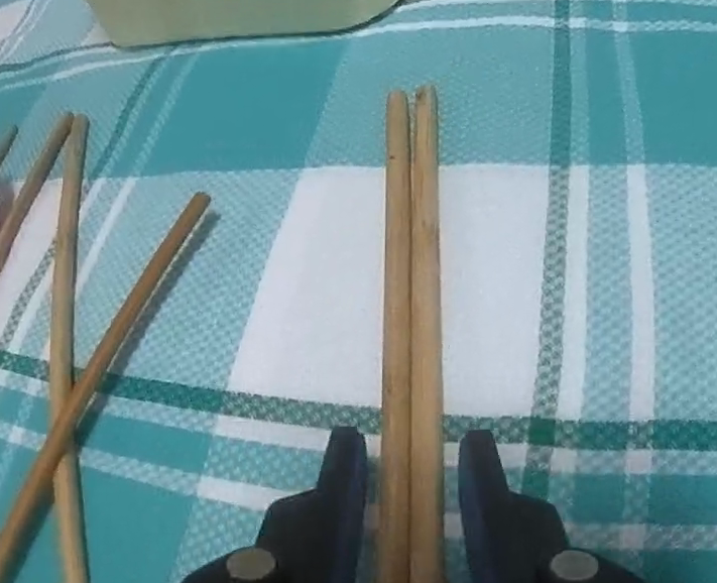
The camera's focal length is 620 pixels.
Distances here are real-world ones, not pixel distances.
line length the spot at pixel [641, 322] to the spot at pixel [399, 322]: 5.8 cm
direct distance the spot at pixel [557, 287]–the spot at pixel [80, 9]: 32.7 cm
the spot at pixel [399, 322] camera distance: 14.9 cm
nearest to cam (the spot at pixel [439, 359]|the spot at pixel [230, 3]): the spot at pixel [439, 359]
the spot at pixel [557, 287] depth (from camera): 14.6 cm
